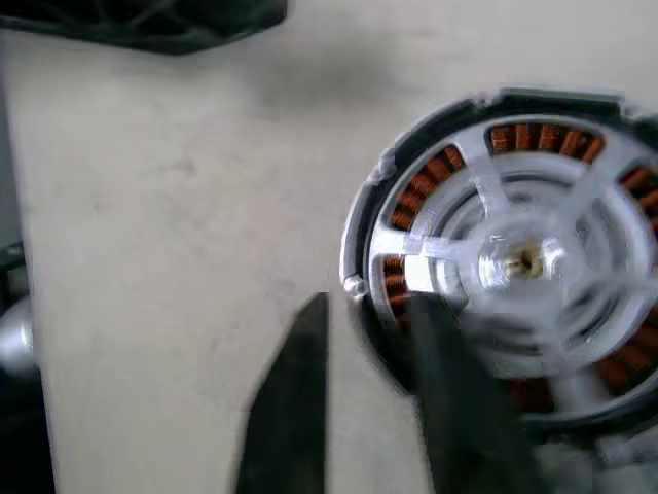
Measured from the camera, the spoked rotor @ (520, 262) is 9 centimetres away.
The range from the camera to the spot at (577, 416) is 8 centimetres.
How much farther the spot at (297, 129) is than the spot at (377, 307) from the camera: 5 centimetres.
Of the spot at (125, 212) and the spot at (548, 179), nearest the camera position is the spot at (548, 179).
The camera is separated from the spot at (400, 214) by 10 centimetres.
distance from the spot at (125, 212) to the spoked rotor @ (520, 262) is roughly 15 centimetres
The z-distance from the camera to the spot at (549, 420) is 8 centimetres.
